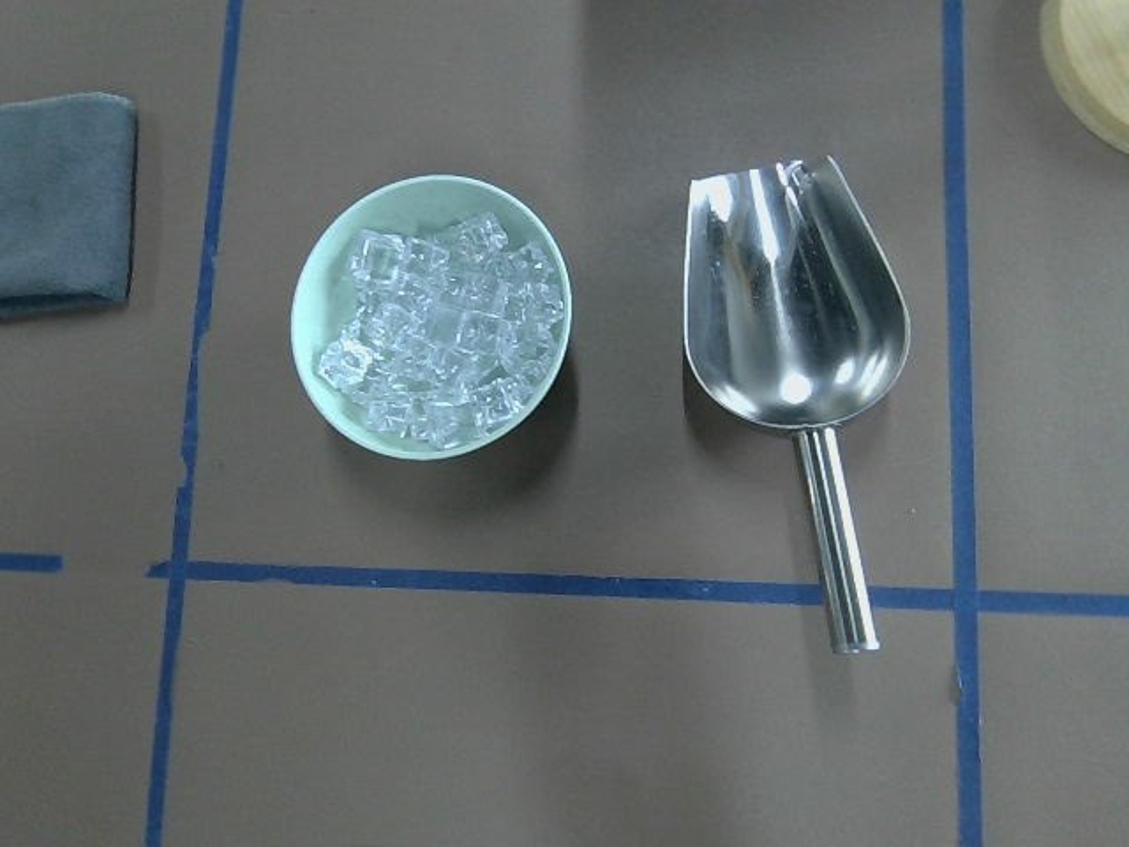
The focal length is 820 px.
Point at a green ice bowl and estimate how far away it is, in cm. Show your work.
Position in the image: (420, 203)
Opposite edges: (431, 175), (431, 457)
Apparent size = 457 − 175 = 282 px
True size ≈ 13.4 cm
Depth = focal length × true size ÷ apparent size = 820 × 13.4 ÷ 282 = 39.0 cm
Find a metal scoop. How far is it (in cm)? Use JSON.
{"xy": [798, 322], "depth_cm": 38.1}
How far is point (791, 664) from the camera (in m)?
0.385
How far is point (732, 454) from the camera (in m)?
0.402
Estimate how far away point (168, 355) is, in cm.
46.0
